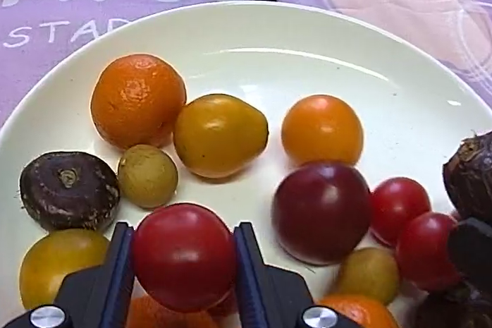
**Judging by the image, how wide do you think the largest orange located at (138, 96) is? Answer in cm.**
3.8

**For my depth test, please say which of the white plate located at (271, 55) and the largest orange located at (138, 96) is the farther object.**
white plate

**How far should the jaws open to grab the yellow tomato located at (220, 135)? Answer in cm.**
3.7

